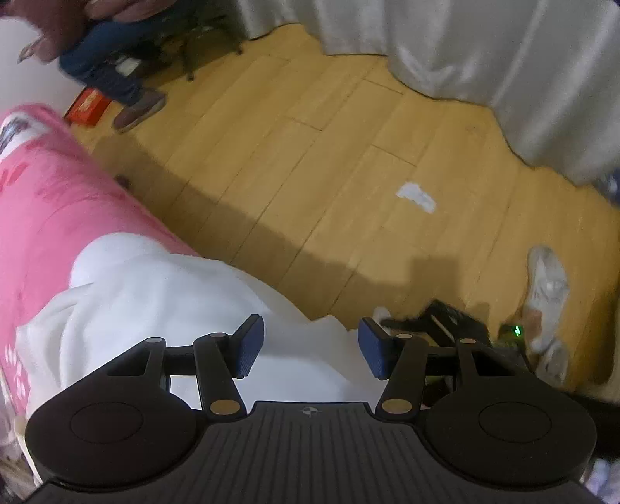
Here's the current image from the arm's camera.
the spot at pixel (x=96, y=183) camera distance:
0.269 meters
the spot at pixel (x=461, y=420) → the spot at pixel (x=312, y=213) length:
0.649 meters
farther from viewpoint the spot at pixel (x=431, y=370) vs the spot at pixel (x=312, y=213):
the spot at pixel (x=312, y=213)
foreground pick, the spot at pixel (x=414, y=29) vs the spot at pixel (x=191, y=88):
the spot at pixel (x=414, y=29)
